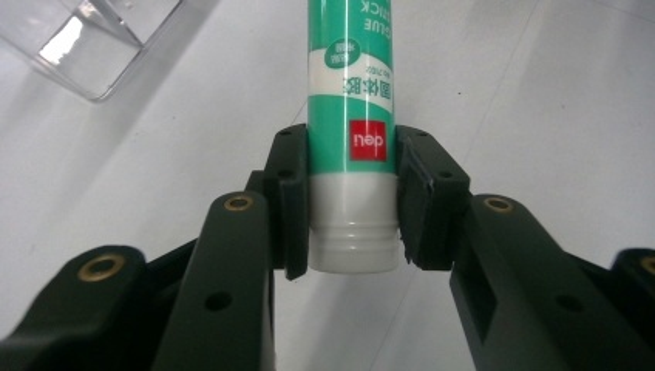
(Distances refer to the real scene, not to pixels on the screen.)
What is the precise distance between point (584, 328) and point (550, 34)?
0.209 meters

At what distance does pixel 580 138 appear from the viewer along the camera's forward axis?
17.8 cm

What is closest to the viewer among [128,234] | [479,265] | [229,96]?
[479,265]

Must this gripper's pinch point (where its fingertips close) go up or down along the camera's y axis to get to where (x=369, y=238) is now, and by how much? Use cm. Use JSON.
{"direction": "down", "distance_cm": 1.7}

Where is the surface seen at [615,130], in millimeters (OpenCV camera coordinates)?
(155, -30, 179)

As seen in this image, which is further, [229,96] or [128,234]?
[229,96]

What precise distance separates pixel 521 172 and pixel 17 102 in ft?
0.940

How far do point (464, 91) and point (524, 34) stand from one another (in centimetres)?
5.5

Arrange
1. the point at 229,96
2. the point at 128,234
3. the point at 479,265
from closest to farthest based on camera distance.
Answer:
the point at 479,265, the point at 128,234, the point at 229,96

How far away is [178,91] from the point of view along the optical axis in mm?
194

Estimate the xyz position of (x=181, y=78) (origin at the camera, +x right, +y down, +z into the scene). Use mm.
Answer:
(-86, -63, 196)

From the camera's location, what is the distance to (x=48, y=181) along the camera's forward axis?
7.13 inches

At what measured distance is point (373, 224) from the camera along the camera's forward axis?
3.09 inches

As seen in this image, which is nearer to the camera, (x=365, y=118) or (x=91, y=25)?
(x=365, y=118)

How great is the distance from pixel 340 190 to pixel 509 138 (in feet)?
0.464

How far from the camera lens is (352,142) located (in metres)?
0.078

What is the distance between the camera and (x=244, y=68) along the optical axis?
0.645 feet

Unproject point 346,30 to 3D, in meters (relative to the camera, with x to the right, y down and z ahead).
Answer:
(0.005, -0.037, 0.080)

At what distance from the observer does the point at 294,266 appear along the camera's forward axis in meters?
0.077

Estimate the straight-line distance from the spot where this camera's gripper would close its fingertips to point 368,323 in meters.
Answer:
0.086

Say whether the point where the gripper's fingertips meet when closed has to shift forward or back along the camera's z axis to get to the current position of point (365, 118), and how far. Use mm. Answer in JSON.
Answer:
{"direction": "back", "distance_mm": 29}

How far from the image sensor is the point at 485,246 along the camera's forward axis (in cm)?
6.5

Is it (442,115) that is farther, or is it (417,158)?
(442,115)

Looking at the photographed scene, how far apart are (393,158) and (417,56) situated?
136 millimetres

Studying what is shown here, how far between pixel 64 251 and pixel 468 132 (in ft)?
0.725

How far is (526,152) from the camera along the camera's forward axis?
17.7 centimetres

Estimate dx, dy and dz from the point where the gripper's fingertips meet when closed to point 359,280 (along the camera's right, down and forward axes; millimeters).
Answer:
(11, 50, 55)
